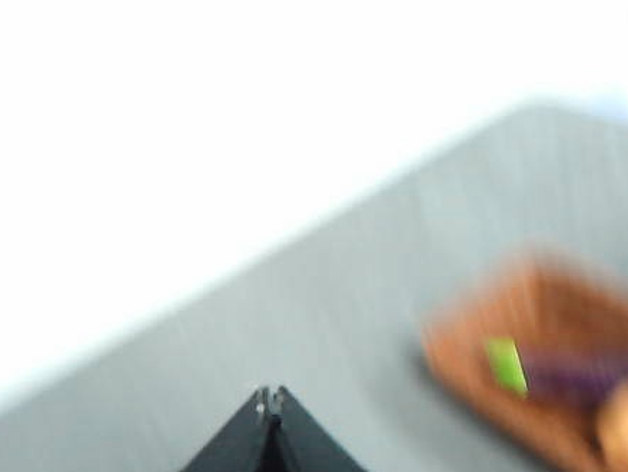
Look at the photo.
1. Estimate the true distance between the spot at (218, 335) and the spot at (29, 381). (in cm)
23.1 cm
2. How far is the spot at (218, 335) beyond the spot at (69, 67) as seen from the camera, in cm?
11.6 cm
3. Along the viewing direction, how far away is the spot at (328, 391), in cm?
68.4 cm
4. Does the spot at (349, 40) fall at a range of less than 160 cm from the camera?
yes
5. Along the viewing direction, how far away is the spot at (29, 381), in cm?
74.8 cm
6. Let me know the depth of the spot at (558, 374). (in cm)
64.7 cm
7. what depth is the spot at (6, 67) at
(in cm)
61.6 cm
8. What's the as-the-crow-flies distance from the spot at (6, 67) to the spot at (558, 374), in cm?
60.9 cm
